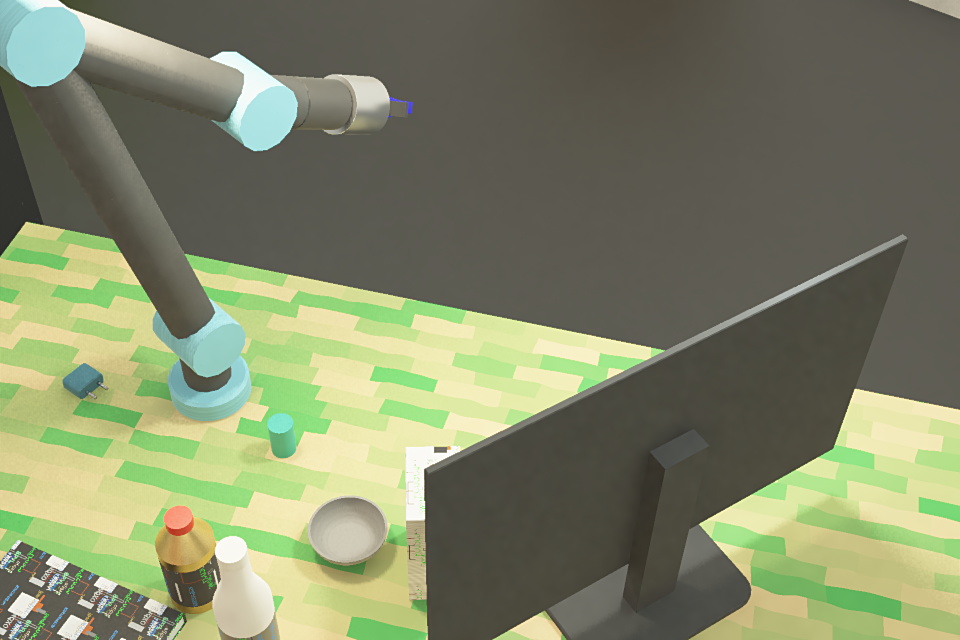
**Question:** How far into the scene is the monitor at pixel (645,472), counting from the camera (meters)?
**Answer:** roughly 1.29 m

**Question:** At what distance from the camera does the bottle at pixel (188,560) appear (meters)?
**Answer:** roughly 1.37 m

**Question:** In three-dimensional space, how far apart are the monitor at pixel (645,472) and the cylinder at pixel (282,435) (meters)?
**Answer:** roughly 0.49 m

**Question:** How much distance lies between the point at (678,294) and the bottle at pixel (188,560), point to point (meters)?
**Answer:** roughly 1.55 m

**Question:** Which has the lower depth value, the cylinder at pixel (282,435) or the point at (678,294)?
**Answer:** the cylinder at pixel (282,435)

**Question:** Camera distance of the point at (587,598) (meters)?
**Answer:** roughly 1.45 m

